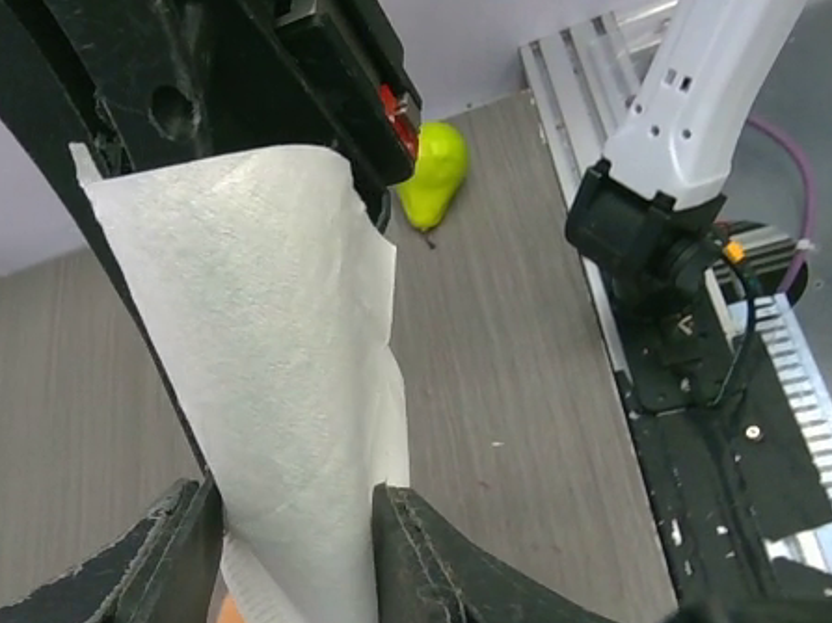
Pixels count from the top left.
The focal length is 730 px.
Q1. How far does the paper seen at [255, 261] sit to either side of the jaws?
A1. 0.2 inches left.

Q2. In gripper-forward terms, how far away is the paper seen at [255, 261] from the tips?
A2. Approximately 0.5 inches.

